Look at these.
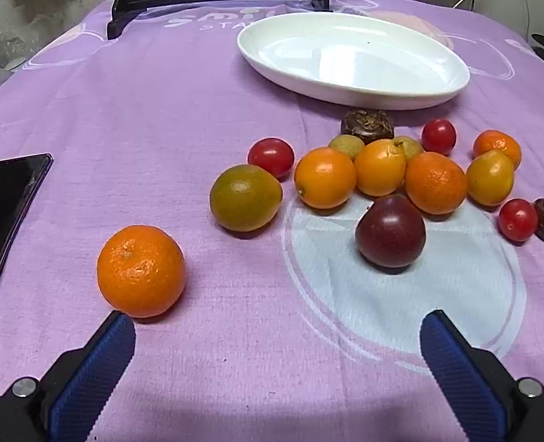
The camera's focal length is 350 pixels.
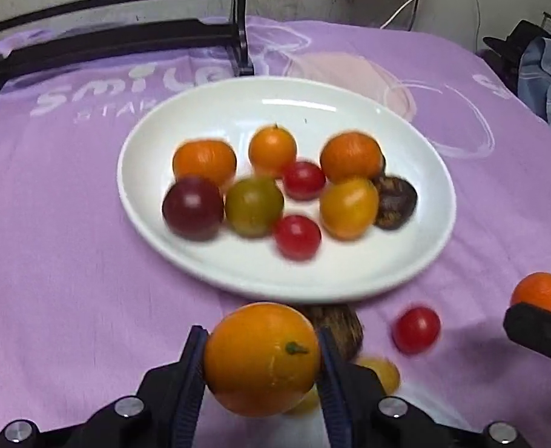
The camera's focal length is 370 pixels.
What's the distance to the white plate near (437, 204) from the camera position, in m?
About 0.265 m

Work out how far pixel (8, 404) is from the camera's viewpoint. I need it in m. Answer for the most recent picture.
About 0.152 m

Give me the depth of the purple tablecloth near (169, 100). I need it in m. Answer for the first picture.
About 0.299 m

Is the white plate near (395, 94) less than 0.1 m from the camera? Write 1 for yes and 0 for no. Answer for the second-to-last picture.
0

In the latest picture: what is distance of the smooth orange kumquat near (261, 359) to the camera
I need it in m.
About 0.094 m

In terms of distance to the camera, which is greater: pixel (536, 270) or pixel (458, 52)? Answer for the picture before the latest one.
Pixel (458, 52)

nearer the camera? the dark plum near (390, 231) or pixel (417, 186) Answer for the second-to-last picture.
The dark plum near (390, 231)

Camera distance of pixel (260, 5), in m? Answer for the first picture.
About 0.504 m

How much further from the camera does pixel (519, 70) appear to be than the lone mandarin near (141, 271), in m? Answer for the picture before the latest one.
About 0.242 m

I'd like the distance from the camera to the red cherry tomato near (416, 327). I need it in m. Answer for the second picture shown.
About 0.195 m

